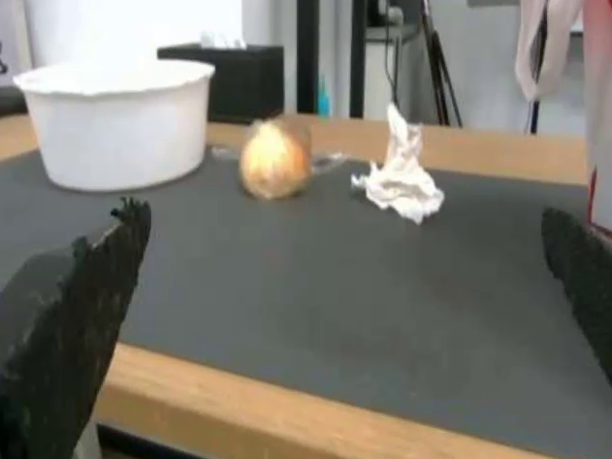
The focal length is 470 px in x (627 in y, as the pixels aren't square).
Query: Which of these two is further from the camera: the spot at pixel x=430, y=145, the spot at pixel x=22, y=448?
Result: The spot at pixel x=430, y=145, I'd say.
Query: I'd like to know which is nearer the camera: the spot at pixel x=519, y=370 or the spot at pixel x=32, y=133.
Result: It's the spot at pixel x=519, y=370.
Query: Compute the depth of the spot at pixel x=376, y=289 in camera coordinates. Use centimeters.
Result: That's 37.8 centimeters.
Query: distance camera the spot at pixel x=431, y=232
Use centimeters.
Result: Estimated at 45.8 centimeters.
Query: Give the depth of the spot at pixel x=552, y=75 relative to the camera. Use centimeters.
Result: The depth is 28.9 centimeters.
